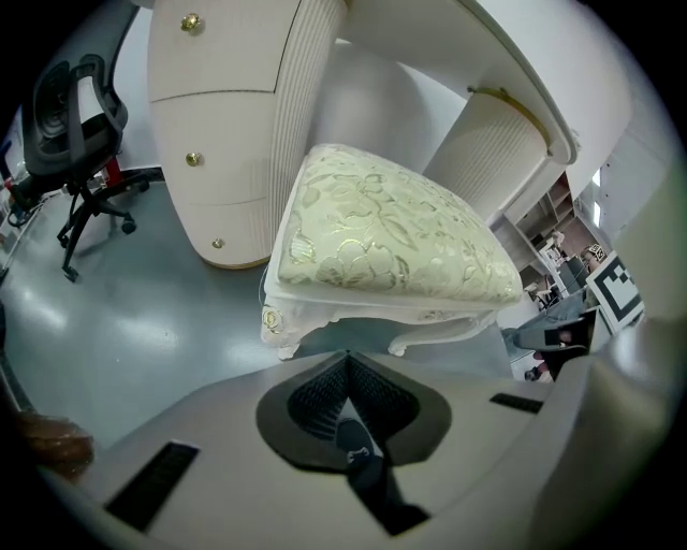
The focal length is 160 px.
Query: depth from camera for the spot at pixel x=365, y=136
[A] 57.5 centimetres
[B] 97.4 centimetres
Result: A
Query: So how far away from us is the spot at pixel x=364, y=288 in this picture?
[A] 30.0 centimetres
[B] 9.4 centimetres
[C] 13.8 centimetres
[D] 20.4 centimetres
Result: B
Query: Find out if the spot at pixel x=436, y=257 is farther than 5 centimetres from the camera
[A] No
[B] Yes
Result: B
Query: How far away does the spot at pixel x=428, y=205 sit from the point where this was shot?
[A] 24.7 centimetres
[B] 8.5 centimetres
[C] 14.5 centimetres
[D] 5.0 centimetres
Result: C
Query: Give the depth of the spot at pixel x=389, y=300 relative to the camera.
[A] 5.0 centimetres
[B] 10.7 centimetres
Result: B
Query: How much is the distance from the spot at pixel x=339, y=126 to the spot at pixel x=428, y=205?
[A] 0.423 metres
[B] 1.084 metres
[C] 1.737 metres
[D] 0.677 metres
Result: D
